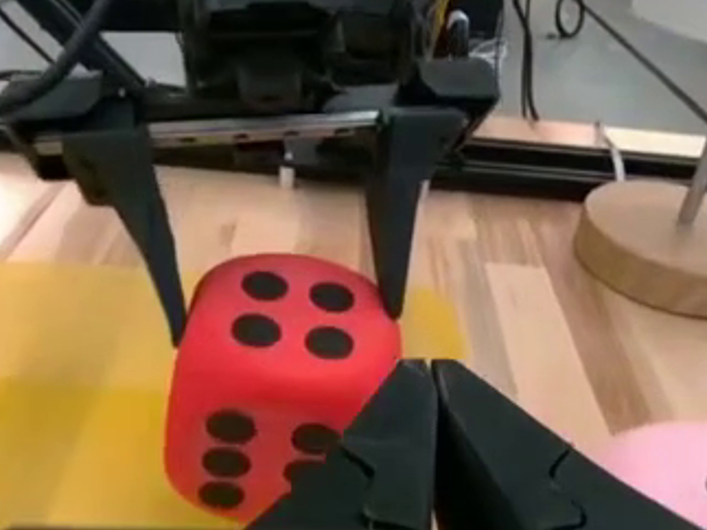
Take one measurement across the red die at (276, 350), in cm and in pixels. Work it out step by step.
Real size ≈ 9.8 cm
Edges: (173, 484), (341, 268)
Size in pixels = sqrt((341 - 173)^2 + (484 - 268)^2) = 274 px
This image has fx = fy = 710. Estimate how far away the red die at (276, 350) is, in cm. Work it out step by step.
Depth = focal length * real size / size in pixels = 710 * 9.8 / 274 = 25.4 cm
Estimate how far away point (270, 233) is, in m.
0.50
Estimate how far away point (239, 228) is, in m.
0.50
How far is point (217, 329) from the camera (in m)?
0.24
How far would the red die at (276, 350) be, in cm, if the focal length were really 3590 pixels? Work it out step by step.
Depth = focal length * real size / size in pixels = 3590 * 9.8 / 274 = 128.4 cm
